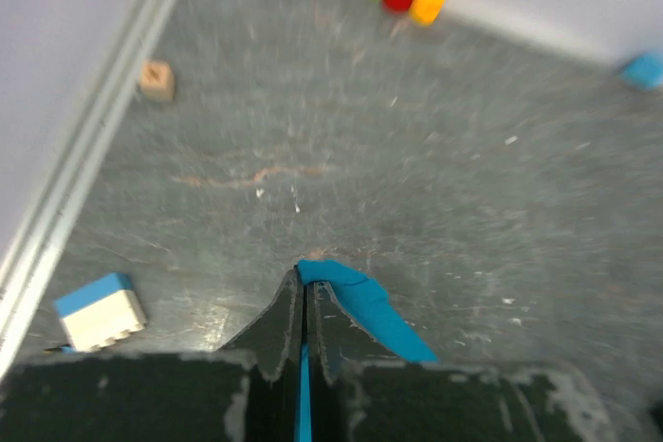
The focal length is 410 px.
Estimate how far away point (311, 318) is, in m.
0.10
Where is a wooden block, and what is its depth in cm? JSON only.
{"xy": [156, 81], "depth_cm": 46.7}
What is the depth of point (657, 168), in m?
0.53
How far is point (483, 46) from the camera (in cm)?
54.7
